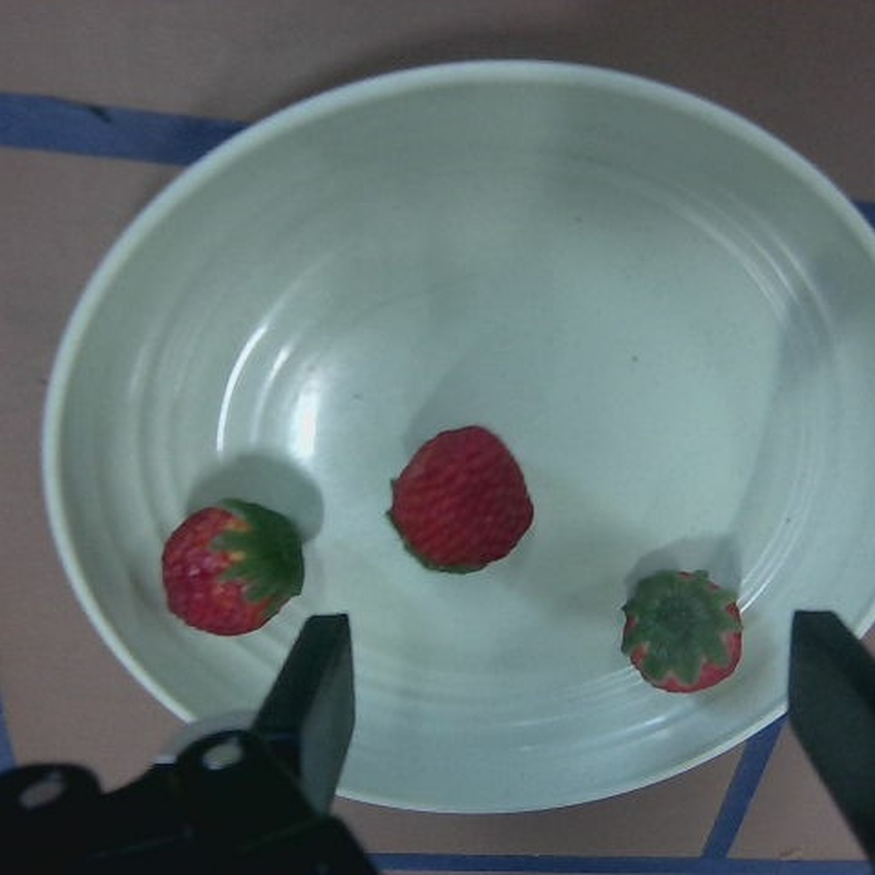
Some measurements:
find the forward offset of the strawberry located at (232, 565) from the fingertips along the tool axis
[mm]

Approx. 30 millimeters

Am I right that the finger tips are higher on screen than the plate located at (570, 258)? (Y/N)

N

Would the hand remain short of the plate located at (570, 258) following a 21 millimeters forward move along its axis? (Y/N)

Y

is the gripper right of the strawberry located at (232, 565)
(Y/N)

Y

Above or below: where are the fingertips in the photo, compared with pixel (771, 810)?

Above

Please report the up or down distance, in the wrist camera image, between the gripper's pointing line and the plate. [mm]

Up 70 millimeters

